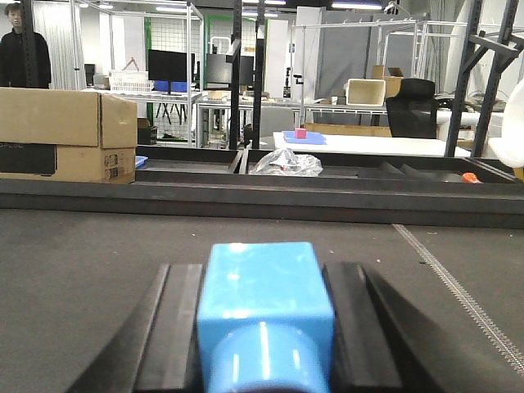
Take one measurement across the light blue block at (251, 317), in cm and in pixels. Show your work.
Actual size ≈ 2.8 cm
Endpoints: (196, 317), (334, 317)
Size in the image = 334 - 196 = 138 px
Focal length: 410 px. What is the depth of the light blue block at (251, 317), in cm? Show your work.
Distance from the camera = focal length * actual size / size in the image = 410 * 2.8 / 138 = 8.3 cm
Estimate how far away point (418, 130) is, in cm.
280.7
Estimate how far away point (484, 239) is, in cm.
94.9
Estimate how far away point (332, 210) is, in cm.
99.6
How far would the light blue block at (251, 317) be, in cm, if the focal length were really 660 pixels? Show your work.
Distance from the camera = focal length * actual size / size in the image = 660 * 2.8 / 138 = 13.4 cm
